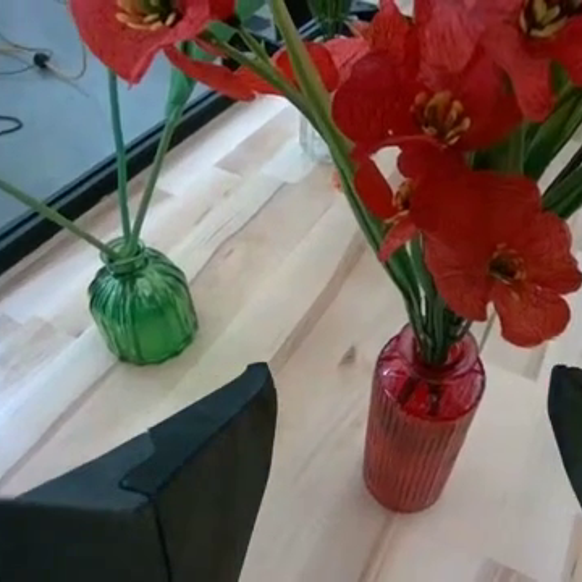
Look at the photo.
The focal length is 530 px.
How far does the stem at (125, 210) lie from the point of view of this shot?
A) 6.8 inches
B) 12.7 inches
Answer: B)
will need to grip the bloom at (498, 257), how wide is it
A) 1.2 inches
B) 0.6 inches
C) 2.4 inches
Answer: A)
teleop here, will the green vase at (143, 309) fit between the pads at 1 inch open?
A) Yes
B) No
Answer: B)
